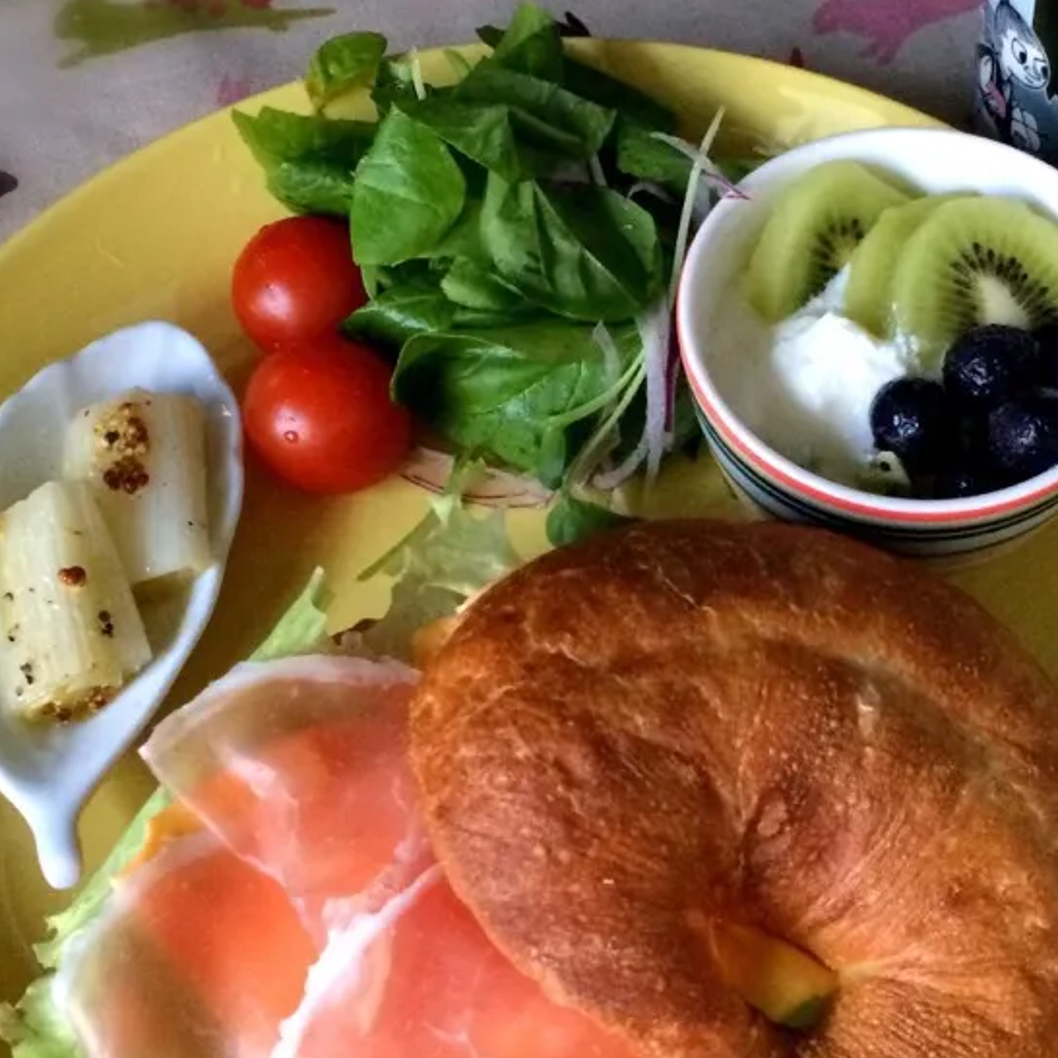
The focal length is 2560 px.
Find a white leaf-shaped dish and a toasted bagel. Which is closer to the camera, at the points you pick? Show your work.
White leaf-shaped dish: pixel (171, 634), depth: about 43.2 cm
Toasted bagel: pixel (785, 824), depth: about 38.3 cm
Depths: 38.3 < 43.2
Closer: toasted bagel
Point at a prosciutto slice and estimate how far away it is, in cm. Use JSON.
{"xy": [332, 958], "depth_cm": 39.6}
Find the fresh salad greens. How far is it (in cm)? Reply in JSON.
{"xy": [506, 241], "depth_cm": 43.3}
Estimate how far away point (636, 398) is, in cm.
44.9
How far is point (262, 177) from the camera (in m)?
0.460
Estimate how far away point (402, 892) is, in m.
0.399
